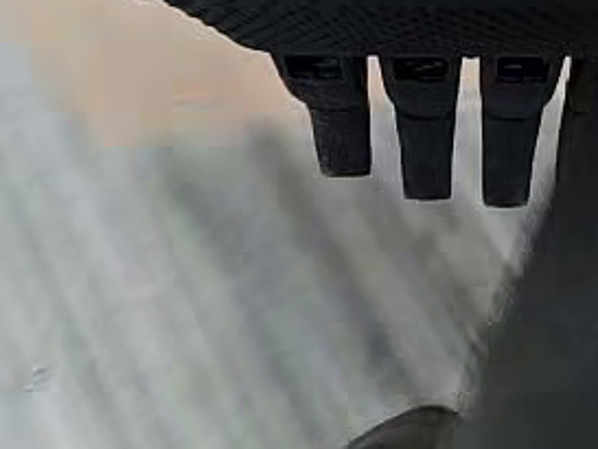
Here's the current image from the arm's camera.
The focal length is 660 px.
Q: Depth reading at the spot at (290, 428)? Answer in centimeters. Answer in JSON.
A: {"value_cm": 57.7}
Q: Depth of the spot at (366, 3) from the viewer? Answer in centimeters. Answer in JSON.
A: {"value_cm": 6.8}
Q: How far away does the spot at (261, 228) sit from the point where this was shot? Answer in centimeters. Answer in JSON.
A: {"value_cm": 61.0}
Q: What is the distance between the camera and the spot at (108, 401)? Answer in centimeters. Answer in JSON.
A: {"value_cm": 61.1}
Q: Guess how far the spot at (165, 185) is from the lens. Answer in centimeters. Answer in JSON.
A: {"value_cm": 63.8}
Q: Guess how far the spot at (366, 320) is from the lens. Answer in centimeters. Answer in JSON.
A: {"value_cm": 57.9}
